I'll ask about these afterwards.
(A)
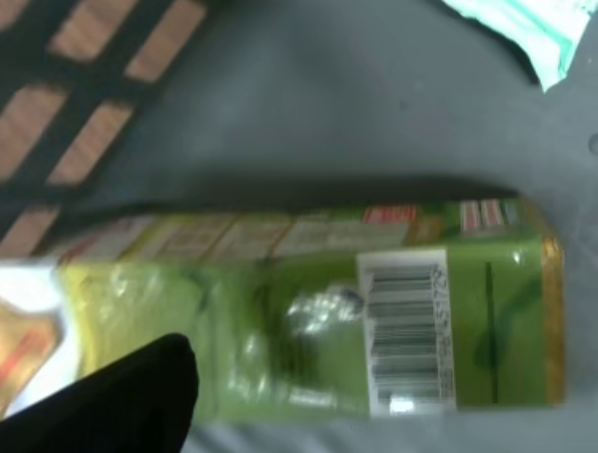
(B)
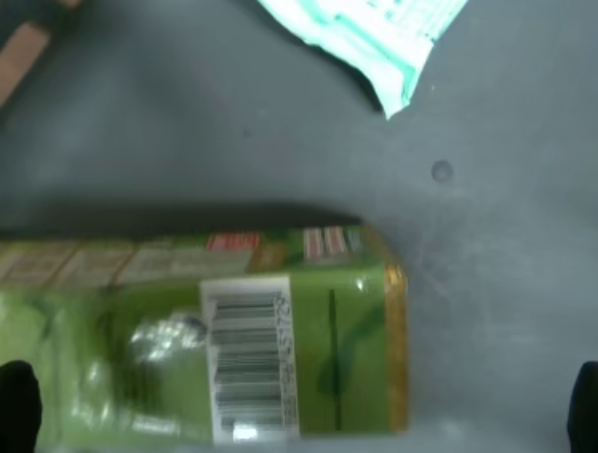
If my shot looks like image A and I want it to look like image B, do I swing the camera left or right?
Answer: right
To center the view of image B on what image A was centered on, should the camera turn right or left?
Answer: left
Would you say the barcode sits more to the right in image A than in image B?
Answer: yes
